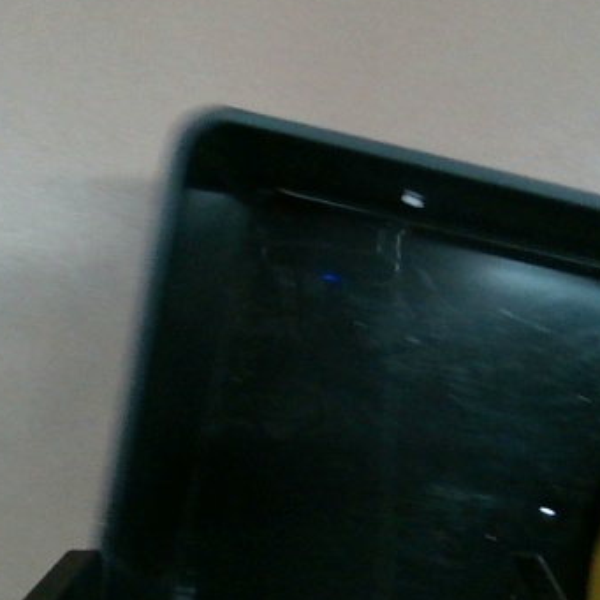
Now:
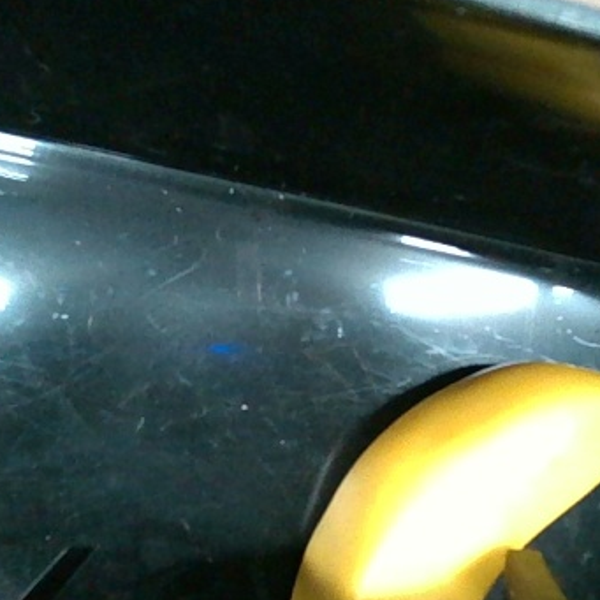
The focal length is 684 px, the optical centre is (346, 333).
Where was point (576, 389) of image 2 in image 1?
out of view
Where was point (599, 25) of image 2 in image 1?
out of view
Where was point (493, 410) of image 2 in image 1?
out of view
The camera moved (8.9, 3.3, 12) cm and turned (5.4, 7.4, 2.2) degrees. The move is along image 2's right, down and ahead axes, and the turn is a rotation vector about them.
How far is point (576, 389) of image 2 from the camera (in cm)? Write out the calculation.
In image 1: out of view, so can't triangulate
Depth by eye ≈ 15.1 cm
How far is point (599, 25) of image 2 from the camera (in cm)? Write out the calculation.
In image 1: out of view, so can't triangulate
Depth by eye ≈ 8.1 cm
